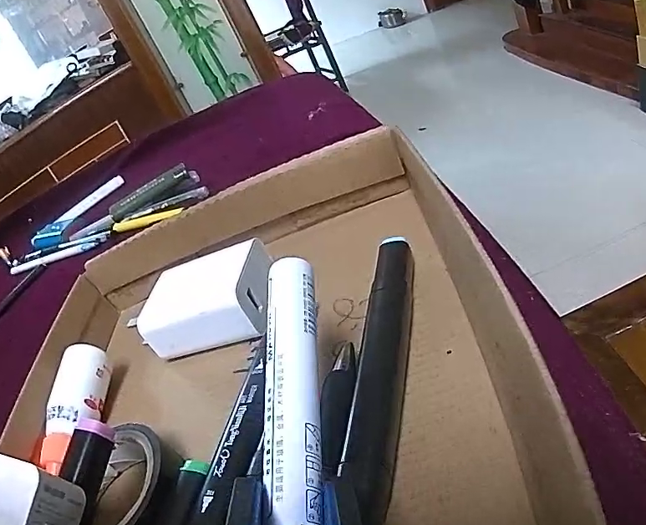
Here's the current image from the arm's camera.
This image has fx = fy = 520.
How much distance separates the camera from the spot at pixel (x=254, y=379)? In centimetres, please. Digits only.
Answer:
17.6
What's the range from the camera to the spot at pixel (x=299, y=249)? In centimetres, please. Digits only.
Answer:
26.7
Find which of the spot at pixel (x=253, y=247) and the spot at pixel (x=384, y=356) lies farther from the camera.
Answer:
spot at pixel (x=253, y=247)
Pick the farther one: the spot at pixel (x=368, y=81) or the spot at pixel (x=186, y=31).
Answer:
spot at pixel (x=368, y=81)
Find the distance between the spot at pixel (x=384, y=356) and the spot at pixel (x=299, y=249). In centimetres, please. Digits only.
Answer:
11.3
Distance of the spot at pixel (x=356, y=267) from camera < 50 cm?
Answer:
yes
